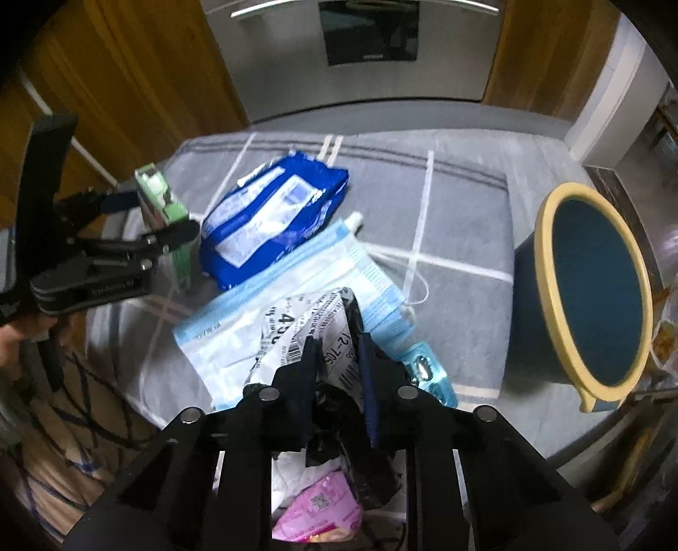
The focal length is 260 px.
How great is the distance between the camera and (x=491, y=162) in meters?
0.549

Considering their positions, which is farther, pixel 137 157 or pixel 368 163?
pixel 137 157

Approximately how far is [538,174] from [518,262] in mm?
525

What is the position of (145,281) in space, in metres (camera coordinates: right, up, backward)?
(-0.112, -0.001, -0.121)

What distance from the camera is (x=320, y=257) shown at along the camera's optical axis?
0.661ft

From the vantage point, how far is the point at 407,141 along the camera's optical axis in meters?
0.589

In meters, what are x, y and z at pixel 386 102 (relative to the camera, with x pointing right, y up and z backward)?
(0.113, 0.427, -0.515)

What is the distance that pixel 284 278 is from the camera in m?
0.204

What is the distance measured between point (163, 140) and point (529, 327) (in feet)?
2.605

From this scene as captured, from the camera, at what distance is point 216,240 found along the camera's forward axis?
22.8cm

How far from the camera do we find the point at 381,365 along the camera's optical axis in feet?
0.305

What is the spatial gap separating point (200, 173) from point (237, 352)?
0.879ft

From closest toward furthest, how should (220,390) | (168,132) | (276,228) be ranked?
(220,390)
(276,228)
(168,132)

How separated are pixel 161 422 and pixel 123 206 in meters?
0.223

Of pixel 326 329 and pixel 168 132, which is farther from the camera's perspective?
pixel 168 132

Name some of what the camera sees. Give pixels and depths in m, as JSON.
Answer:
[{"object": "crumpled mailing bag", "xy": [334, 334], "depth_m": 0.136}, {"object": "bin", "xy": [546, 271], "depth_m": 0.174}]

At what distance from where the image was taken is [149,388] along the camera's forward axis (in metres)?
0.217

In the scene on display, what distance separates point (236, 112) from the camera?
0.474 meters
